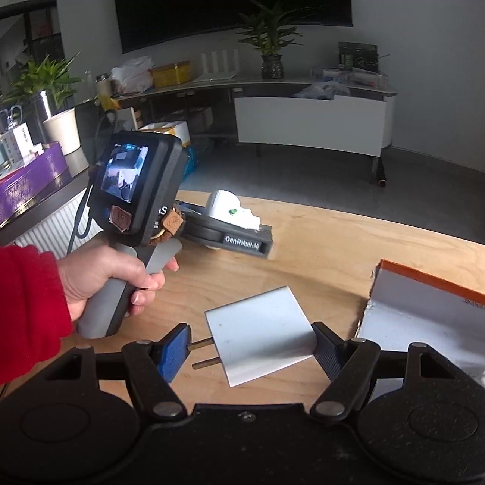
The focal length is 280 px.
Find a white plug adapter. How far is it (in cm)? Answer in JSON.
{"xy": [259, 341], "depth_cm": 11.5}
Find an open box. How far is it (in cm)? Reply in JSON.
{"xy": [444, 317], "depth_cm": 19.7}
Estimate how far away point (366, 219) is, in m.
0.325
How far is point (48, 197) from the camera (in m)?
0.374
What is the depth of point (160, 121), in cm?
120.0
